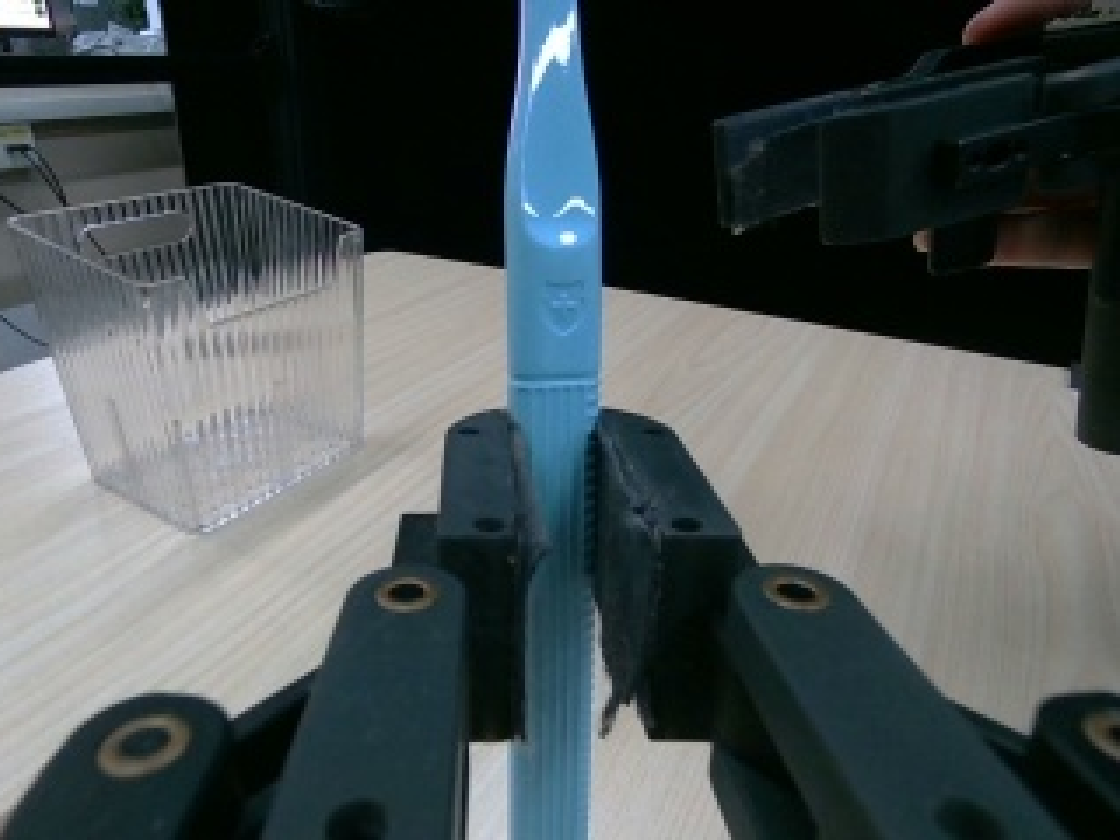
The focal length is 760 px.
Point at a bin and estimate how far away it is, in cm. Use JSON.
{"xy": [194, 351], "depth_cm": 27.0}
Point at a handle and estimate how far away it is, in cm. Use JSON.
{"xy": [551, 435], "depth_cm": 8.8}
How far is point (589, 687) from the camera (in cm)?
9.8
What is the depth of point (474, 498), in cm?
7.7
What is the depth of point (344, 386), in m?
0.340
